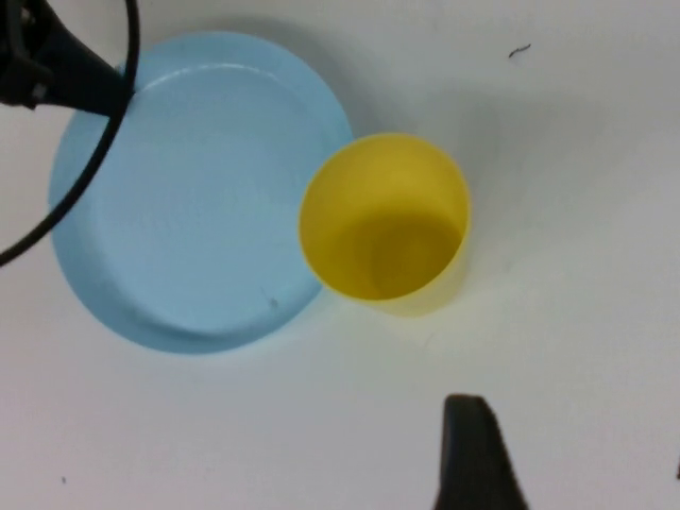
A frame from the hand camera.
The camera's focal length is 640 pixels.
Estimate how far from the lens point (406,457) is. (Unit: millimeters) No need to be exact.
About 333 mm
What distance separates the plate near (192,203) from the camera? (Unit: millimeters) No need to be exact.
About 407 mm
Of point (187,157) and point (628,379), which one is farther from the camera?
Point (187,157)
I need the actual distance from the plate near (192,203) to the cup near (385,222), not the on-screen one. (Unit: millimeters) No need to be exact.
About 129 mm
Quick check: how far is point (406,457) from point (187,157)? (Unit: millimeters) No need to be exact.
About 230 mm
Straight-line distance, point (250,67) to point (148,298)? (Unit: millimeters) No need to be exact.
About 161 mm
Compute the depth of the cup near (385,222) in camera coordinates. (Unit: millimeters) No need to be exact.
About 356 mm
